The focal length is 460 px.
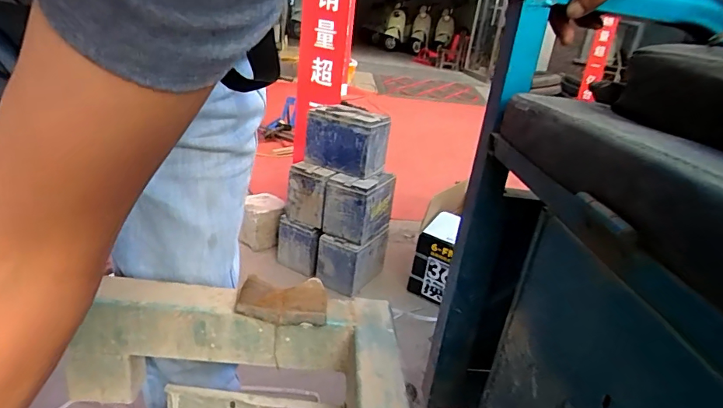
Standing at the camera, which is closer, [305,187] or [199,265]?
[199,265]

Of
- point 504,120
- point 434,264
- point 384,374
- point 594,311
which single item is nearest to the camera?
point 594,311

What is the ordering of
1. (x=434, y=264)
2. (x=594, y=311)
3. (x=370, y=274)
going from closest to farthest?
(x=594, y=311)
(x=434, y=264)
(x=370, y=274)

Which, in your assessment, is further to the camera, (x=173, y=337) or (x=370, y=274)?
(x=370, y=274)

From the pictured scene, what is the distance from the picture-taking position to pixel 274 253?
1655 mm

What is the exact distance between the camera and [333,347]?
17.12 inches

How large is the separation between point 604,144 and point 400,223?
1767 millimetres

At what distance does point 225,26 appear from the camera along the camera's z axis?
0.18m

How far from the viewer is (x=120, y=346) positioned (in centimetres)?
42.4

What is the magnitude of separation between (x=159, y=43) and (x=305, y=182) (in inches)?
52.97

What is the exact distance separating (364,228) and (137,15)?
4.290ft

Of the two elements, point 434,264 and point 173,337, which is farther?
point 434,264

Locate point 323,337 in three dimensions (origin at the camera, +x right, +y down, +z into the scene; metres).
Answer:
(-0.035, 0.125, 0.429)

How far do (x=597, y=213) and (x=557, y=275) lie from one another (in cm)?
7.4

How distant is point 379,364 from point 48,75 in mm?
308

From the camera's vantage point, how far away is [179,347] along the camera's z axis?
0.43 m

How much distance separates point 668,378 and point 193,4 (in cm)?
25.4

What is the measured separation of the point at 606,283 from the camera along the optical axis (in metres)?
0.26

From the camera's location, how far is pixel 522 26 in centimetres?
47.8

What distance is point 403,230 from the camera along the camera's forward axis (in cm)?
205.8

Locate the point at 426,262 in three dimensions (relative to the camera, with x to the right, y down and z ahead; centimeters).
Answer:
(21.4, 19.3, 150.5)

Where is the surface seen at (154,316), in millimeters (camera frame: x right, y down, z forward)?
(-186, 101, 411)

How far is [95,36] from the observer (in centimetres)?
15.9
